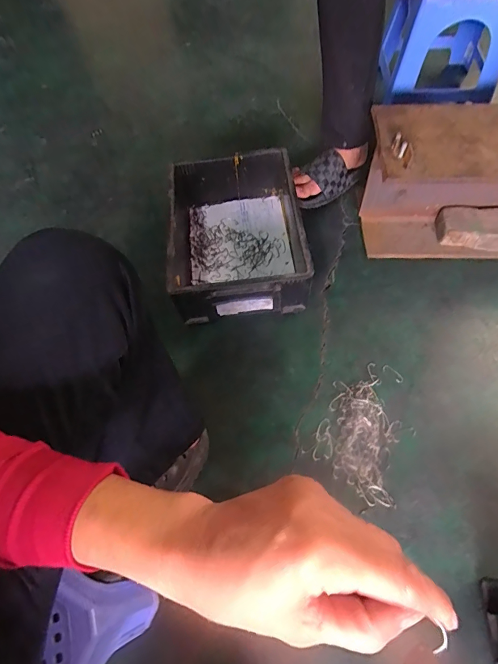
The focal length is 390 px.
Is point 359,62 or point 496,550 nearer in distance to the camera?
point 496,550

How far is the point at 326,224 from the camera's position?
33.99 inches

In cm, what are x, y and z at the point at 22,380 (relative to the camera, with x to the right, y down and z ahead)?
(-18.1, 3.9, 31.6)

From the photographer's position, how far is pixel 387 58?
107.9cm

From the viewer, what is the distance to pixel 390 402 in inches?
26.29

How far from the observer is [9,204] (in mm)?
932

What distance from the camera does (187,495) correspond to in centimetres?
22.4

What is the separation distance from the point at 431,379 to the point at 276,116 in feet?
2.692

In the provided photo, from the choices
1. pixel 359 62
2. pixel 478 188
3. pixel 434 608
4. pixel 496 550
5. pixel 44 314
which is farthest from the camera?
pixel 478 188

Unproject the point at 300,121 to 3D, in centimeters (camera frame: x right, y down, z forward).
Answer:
(14.5, -58.6, 110.0)

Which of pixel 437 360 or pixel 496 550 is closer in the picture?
pixel 496 550

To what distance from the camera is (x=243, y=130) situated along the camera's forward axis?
1.079 m

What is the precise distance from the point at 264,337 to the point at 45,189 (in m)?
0.665

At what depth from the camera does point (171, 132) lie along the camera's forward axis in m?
1.055

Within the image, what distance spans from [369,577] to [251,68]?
1308 mm

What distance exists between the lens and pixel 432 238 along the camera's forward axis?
83.2 centimetres

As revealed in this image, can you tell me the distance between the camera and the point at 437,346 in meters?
0.730

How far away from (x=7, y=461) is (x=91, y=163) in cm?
87.9

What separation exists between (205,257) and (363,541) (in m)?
0.723

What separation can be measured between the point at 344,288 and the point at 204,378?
13.14 inches

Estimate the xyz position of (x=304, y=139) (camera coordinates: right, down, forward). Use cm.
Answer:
(15.5, -54.0, 110.7)

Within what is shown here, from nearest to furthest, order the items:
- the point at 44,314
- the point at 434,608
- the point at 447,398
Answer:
the point at 434,608, the point at 44,314, the point at 447,398

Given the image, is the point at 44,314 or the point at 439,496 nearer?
the point at 44,314
